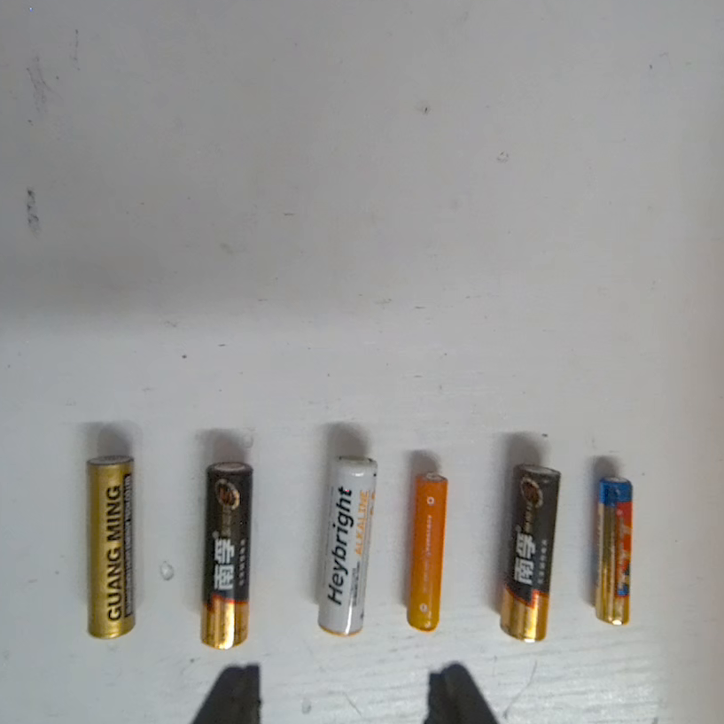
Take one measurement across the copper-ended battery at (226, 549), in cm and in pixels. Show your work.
Actual size ≈ 5.2 cm
Edges: (224, 649), (229, 463)
Size in pixels = sqrt((229 - 224)^2 + (649 - 463)^2) = 186 px
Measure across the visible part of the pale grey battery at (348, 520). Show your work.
Actual size ≈ 5.0 cm
Edges: (338, 634), (355, 457)
Size in pixels = sqrt((355 - 338)^2 + (634 - 457)^2) = 178 px
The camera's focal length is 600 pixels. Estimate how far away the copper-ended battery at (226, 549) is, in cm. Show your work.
Distance = focal length * actual size / size in pixels = 600 * 5.2 / 186 = 16.8 cm
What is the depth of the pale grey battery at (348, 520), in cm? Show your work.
Distance = focal length * actual size / size in pixels = 600 * 5.0 / 178 = 16.9 cm
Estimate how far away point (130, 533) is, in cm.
17.6
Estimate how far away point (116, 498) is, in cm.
17.2
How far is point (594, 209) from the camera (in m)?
0.194
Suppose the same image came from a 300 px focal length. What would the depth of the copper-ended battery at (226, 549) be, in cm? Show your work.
Distance = focal length * actual size / size in pixels = 300 * 5.2 / 186 = 8.4 cm
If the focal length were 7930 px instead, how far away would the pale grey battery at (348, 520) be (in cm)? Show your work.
Distance = focal length * actual size / size in pixels = 7930 * 5.0 / 178 = 222.8 cm
